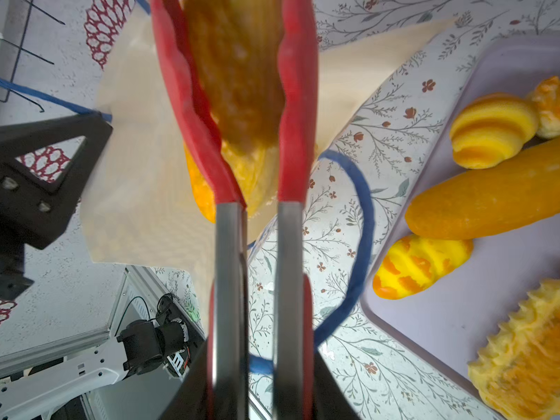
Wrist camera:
> Find the distance between the point at [411, 374] and the camera. Give it in centimeters. No need to be exact.
About 34 cm.
> Which of the two, the point at [530, 133] or the point at [410, 174], is further from the camera?
The point at [410, 174].
> I'd like the distance from the camera to the point at [508, 175]. Give it in centimeters. No need to be exact.
About 26 cm.
> Check whether the distance from the camera to the point at [504, 236] is below 10 cm.
No.
> What is the true 3D distance from the point at [411, 374] to the point at [191, 314]? Give it in centimeters. No need to be exact.
About 44 cm.
> What's the depth to the point at [191, 314]? Give it in centimeters. No need to be exact.
About 55 cm.
